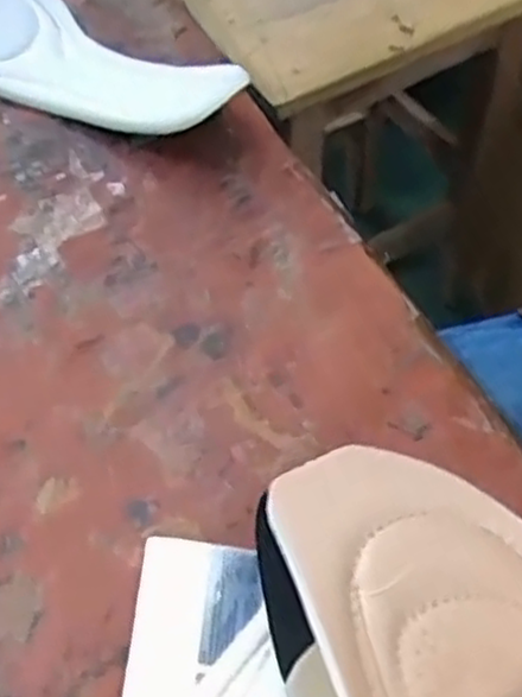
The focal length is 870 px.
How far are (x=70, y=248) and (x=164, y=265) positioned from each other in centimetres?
4.4

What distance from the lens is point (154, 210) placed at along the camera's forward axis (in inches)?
15.69

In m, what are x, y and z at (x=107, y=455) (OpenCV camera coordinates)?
(-0.059, 0.041, 0.332)

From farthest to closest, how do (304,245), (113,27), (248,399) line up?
(113,27) > (304,245) > (248,399)

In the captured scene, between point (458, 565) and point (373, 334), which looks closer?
point (458, 565)

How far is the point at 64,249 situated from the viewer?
386mm

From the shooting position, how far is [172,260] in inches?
15.12

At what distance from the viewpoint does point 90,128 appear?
42.5 centimetres

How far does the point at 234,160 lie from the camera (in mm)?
422

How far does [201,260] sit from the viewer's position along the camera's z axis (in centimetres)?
38.5

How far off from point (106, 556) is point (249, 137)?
8.45 inches

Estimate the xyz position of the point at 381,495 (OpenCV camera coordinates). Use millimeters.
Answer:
(35, 43, 259)

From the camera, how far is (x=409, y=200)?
4.148 ft

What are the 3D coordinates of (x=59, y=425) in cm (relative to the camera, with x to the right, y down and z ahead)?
(-7.9, 3.0, 33.9)

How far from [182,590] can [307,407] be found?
3.39 inches

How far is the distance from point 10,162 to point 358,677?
0.982 ft

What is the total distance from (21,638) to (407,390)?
0.168 meters

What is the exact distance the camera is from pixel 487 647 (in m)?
0.235

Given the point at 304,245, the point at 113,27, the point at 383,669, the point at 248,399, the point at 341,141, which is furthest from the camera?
the point at 341,141

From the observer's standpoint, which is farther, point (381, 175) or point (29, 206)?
point (381, 175)

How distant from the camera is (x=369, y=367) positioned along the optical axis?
0.350 meters

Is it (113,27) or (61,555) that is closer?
(61,555)

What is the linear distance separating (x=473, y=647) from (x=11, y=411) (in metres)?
0.195
